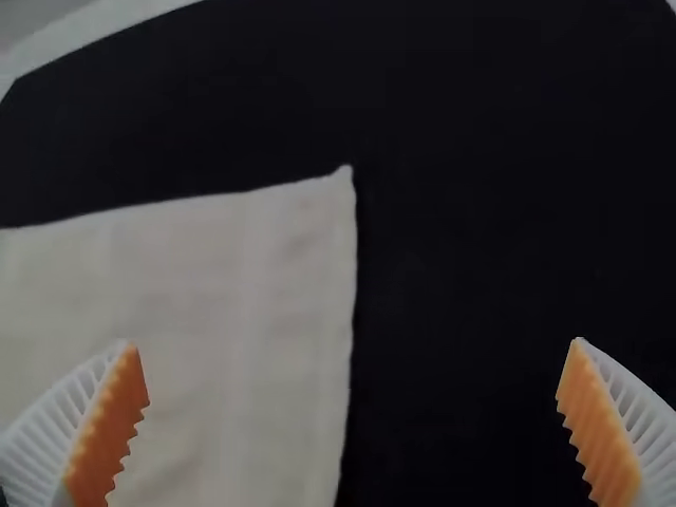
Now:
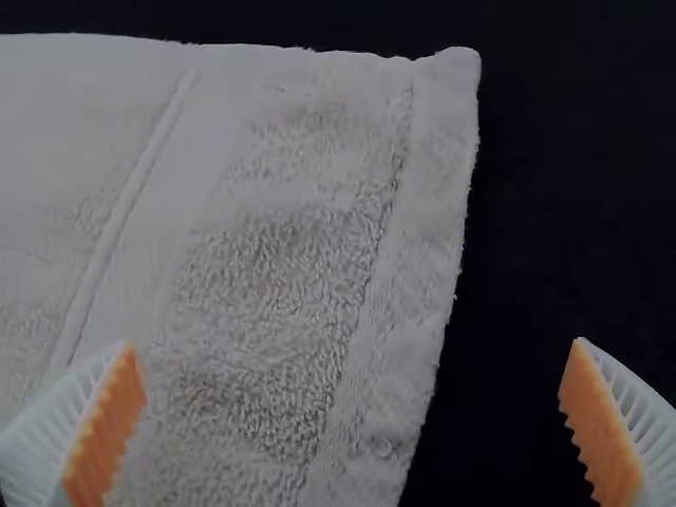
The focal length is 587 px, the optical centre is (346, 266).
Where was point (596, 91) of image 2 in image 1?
[403, 157]
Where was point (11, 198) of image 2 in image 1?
[179, 269]
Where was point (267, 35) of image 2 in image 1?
[271, 179]
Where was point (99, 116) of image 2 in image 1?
[210, 228]
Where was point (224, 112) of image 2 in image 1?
[264, 213]
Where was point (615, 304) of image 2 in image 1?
[417, 228]
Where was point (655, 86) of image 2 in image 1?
[431, 143]
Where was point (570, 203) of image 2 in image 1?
[395, 202]
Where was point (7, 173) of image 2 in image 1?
[172, 261]
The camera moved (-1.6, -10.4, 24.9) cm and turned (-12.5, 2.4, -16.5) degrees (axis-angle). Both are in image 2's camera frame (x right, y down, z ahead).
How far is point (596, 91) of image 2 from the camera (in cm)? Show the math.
Same point in image 1: (403, 157)
Lens distortion: too large to triangulate
Estimated depth: about 15.4 cm
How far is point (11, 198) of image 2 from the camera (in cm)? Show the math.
Same point in image 1: (179, 269)
Lens distortion: too large to triangulate
Estimated depth: about 16.1 cm
